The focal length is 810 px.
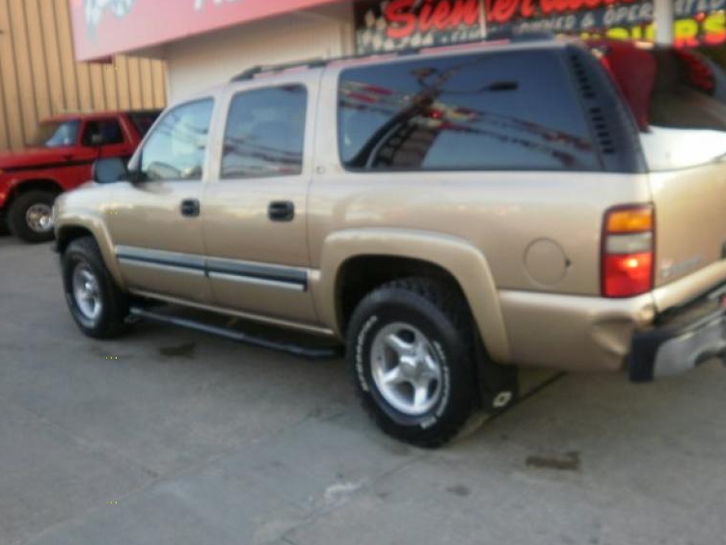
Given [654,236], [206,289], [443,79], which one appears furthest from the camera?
[206,289]

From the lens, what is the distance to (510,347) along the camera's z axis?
3.62 metres

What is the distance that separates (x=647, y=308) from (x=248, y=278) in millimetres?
2460

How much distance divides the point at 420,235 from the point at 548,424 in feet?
4.36

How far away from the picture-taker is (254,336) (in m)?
5.12

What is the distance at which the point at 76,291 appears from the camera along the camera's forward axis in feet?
22.2

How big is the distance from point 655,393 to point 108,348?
4.07 metres

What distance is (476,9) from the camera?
28.1 ft

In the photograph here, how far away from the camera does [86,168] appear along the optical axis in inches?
527

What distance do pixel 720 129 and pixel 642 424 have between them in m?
1.58

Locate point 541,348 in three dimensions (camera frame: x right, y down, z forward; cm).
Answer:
(78, 33, 352)

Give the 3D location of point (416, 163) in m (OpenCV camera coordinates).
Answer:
(0.26, -0.53, 3.93)

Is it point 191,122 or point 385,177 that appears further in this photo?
point 191,122

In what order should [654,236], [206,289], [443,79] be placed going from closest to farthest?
1. [654,236]
2. [443,79]
3. [206,289]

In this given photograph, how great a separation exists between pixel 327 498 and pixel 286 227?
60.3 inches

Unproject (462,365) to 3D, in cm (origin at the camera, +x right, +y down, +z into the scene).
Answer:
(46, 43, 378)

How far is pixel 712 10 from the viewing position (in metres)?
6.90

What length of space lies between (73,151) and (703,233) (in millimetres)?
11586

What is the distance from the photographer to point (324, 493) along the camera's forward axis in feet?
12.3

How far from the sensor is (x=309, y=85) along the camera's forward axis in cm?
451

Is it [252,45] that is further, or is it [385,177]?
[252,45]

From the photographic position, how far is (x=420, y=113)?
13.0ft
